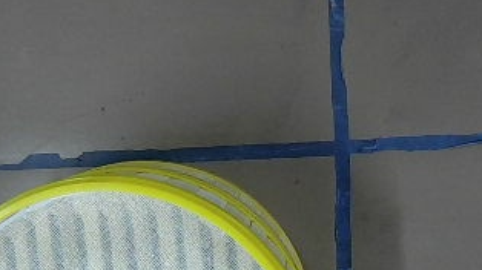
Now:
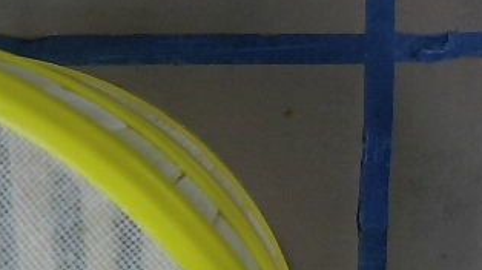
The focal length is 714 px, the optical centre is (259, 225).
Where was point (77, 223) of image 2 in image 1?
[211, 244]
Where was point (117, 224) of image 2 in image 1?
[227, 244]
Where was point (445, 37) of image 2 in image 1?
[375, 140]
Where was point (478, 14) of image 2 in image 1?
[391, 128]
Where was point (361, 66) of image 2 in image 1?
[333, 157]
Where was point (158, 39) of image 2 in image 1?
[230, 147]
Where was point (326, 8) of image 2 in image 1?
[314, 129]
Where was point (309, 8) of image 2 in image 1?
[305, 129]
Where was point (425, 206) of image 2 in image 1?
[370, 226]
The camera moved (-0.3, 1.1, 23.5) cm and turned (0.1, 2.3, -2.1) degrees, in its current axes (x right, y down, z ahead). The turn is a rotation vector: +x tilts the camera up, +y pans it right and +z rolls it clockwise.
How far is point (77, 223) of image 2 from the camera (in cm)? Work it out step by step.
In image 1: (211, 244)
Lens distortion: small
Corrected for the turn = (211, 244) rotated by (-0.1, -2.3, 2.1) degrees = (181, 243)
Disparity in x = 181 - 77 = 104 px
Pixels from centre = 181 - 259 = -78 px
Depth = (focal length * move right - pixels from centre * move ahead) / disparity = (714 * (-0.3) - (-78) * 23.5) / 104 = (-214.2 - (-1833)) / 104 = 1618.8 / 104 = 15.6 cm
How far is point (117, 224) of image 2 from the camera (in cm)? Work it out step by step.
In image 1: (227, 244)
Lens distortion: small
Corrected for the turn = (227, 244) rotated by (-0.1, -2.3, 2.1) degrees = (198, 244)
Disparity in x = 198 - 117 = 81 px
Pixels from centre = 198 - 259 = -61 px
Depth = (focal length * move right - pixels from centre * move ahead) / disparity = (714 * (-0.3) - (-61) * 23.5) / 81 = (-214.2 - (-1433.5)) / 81 = 1219.3 / 81 = 15.1 cm
